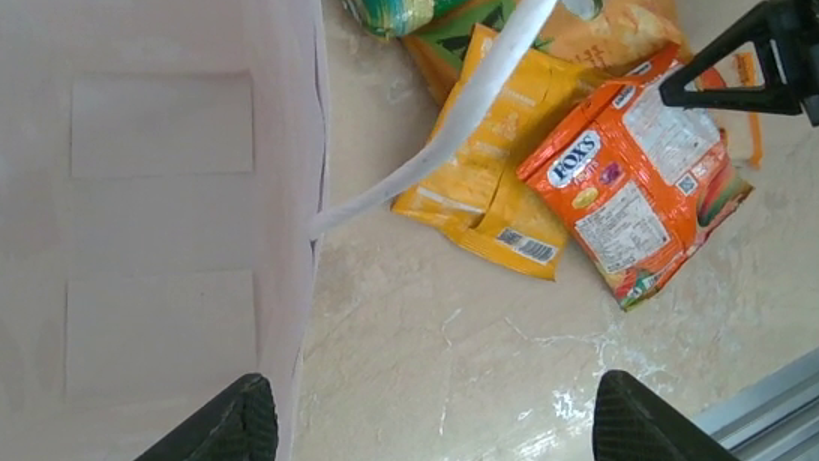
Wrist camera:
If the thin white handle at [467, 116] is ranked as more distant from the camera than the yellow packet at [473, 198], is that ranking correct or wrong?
wrong
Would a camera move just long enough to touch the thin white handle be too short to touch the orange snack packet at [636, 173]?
yes
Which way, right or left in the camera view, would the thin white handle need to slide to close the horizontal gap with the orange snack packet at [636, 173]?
right
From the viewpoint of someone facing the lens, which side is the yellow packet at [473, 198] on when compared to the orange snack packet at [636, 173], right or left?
right
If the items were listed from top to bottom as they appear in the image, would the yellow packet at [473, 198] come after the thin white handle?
yes
